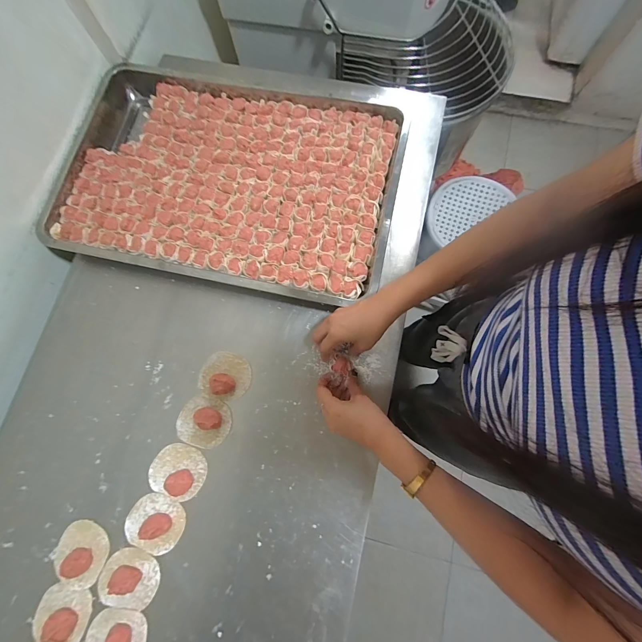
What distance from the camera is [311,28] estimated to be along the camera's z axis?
2.375 ft

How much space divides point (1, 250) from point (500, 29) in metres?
1.295

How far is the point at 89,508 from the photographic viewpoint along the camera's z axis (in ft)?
1.539

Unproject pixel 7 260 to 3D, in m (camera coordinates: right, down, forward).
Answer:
(-0.515, -0.099, 0.506)

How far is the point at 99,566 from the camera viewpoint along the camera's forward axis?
17.79 inches

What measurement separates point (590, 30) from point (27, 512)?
224.4 cm

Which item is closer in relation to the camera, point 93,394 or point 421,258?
point 93,394

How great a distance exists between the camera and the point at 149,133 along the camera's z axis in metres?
0.583

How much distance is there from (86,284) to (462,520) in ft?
2.218

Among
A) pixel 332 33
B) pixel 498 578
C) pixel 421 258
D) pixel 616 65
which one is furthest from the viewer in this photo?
pixel 616 65

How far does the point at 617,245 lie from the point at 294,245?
1.342ft

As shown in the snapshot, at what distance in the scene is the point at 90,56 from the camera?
1.850ft

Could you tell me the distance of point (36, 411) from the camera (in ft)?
1.656

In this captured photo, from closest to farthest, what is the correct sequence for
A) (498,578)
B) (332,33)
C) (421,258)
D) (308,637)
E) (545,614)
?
(545,614) → (498,578) → (308,637) → (332,33) → (421,258)

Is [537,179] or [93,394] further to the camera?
[537,179]

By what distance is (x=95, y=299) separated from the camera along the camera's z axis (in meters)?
0.543

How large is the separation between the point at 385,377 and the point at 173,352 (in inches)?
13.94

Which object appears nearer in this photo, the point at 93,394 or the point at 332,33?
the point at 93,394

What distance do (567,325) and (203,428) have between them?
1.539ft

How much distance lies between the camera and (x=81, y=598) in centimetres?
44.0

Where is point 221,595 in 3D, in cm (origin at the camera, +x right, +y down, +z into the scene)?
(-14.0, 38.9, 43.6)

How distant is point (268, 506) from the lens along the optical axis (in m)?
0.458

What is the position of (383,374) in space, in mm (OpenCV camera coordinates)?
(100, 86, 493)
